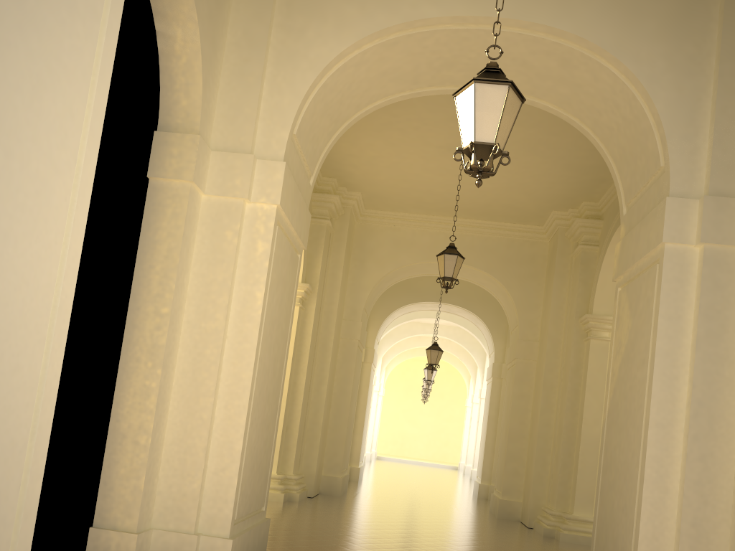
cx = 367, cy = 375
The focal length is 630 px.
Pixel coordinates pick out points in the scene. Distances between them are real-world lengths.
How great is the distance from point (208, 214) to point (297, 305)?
6.49 metres

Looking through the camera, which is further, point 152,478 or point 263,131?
point 263,131

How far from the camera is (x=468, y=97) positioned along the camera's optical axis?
4.23m

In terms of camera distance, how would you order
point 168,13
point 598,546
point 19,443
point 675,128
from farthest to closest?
1. point 598,546
2. point 675,128
3. point 168,13
4. point 19,443

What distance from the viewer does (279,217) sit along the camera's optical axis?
616cm

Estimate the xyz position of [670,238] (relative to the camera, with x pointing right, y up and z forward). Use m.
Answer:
(2.73, 1.24, 5.66)

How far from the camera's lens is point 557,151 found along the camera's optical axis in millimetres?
10582

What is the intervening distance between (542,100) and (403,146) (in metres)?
4.23

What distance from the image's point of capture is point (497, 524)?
12.8 metres

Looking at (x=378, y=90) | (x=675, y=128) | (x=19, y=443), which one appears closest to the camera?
(x=19, y=443)

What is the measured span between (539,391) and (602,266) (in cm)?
298

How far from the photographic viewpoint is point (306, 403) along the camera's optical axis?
43.0 feet

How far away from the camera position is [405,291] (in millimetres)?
19045

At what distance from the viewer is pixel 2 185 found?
2.26 metres

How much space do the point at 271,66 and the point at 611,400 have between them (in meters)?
4.88

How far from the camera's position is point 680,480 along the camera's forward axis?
5.46 m

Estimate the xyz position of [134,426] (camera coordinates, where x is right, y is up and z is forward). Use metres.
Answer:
(-2.04, -0.44, 5.50)

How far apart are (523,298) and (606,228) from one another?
2.70 meters

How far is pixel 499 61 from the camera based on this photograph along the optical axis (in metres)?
6.70

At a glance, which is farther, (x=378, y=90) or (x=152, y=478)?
(x=378, y=90)

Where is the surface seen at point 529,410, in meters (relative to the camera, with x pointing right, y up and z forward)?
(3.60, -0.78, 14.00)

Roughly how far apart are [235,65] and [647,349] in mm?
4754

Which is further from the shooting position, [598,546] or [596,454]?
[596,454]
